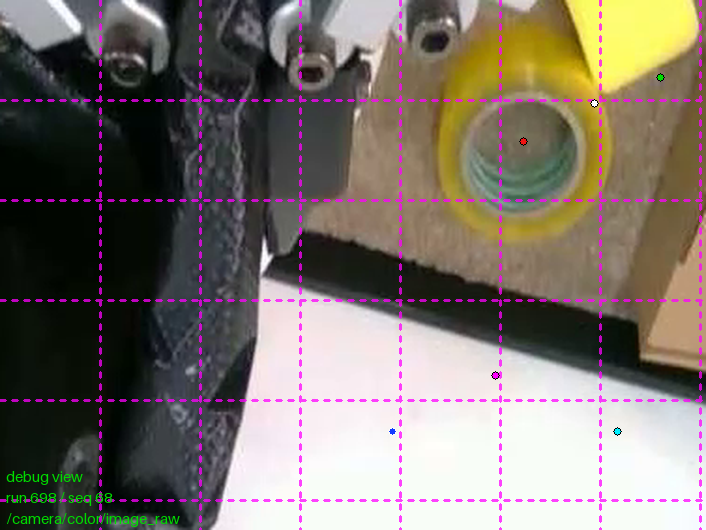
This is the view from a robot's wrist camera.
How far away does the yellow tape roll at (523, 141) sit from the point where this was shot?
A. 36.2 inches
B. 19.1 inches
B. 19.1 inches
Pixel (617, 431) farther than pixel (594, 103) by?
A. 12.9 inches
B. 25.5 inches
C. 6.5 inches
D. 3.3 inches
D. 3.3 inches
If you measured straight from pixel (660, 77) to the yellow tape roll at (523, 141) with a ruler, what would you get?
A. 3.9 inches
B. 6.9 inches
A. 3.9 inches
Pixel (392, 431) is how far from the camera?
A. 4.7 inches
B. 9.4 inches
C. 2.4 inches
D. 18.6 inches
D. 18.6 inches
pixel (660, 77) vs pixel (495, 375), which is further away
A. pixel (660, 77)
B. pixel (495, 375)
B. pixel (495, 375)
